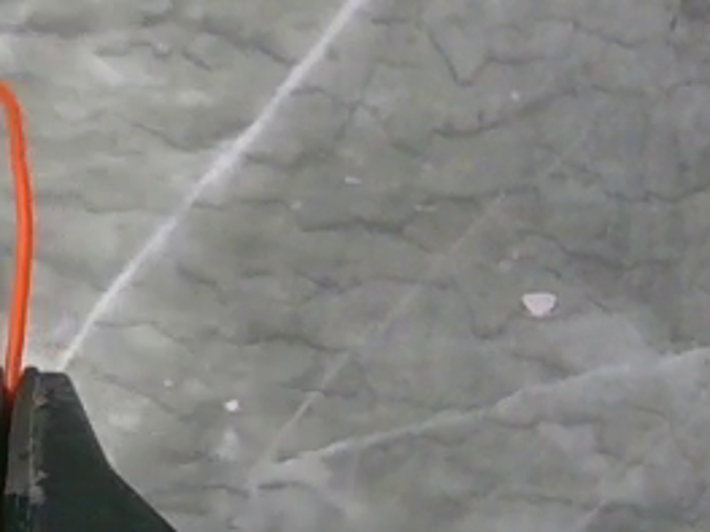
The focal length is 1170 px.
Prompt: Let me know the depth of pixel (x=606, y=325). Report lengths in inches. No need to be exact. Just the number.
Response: 7

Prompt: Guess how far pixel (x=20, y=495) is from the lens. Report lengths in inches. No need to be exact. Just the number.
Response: 4

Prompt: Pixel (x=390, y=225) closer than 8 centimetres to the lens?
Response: Nope

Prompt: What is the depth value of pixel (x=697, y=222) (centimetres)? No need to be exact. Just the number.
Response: 18

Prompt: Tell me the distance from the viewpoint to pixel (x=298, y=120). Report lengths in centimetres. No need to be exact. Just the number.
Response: 18

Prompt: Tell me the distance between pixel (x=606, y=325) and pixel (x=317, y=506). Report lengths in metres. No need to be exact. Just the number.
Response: 0.05

